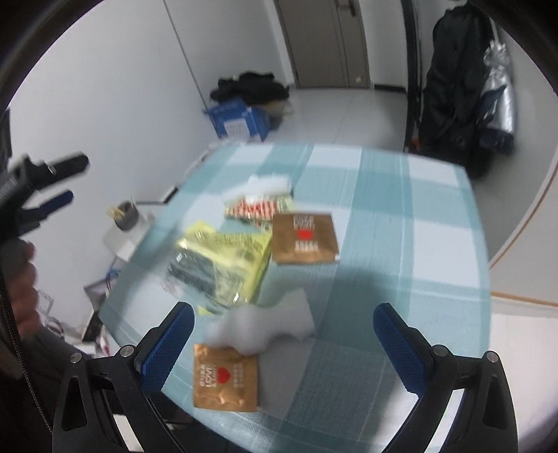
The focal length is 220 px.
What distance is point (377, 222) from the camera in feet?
0.692

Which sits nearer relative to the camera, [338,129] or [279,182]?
[279,182]

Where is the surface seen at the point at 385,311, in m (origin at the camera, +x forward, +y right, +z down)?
(0.092, 0.048, 0.034)

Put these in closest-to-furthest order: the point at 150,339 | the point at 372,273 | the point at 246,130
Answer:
the point at 150,339
the point at 372,273
the point at 246,130

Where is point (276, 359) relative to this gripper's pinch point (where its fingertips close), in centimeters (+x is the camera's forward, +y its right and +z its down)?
(2.6, -0.8, 5.9)

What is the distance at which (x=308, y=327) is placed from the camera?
15.1 centimetres

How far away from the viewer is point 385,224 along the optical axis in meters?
0.207

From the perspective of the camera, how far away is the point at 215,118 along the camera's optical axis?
113.8 centimetres

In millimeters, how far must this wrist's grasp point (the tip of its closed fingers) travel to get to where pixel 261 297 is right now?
68

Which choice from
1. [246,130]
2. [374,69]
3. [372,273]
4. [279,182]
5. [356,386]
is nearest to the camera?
[356,386]

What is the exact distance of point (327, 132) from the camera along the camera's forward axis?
3.961 feet

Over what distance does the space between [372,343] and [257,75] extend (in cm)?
148.7

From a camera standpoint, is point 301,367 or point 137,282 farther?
point 137,282

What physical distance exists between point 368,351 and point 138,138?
1.134 metres

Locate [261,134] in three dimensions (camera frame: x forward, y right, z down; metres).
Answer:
(1.255, -0.148, -0.689)

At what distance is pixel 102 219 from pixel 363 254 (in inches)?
39.82

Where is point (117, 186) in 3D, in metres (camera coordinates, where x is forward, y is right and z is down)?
(0.726, -0.755, -0.249)

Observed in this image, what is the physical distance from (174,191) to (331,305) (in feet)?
3.671

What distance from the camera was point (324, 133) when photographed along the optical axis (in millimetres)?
1210

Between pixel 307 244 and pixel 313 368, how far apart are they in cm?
11.0

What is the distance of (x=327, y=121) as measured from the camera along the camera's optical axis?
131.8cm

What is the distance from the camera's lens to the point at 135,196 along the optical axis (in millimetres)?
834

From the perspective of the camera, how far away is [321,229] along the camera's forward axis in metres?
0.214

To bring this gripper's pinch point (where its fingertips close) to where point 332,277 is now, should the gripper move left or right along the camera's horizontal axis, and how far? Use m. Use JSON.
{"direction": "right", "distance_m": 0.042}

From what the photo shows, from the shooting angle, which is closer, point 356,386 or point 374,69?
point 356,386

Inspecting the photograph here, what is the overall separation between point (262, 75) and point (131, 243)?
131.3cm

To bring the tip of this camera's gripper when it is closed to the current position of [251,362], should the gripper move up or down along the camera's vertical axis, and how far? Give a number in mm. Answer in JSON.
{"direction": "down", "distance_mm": 63}
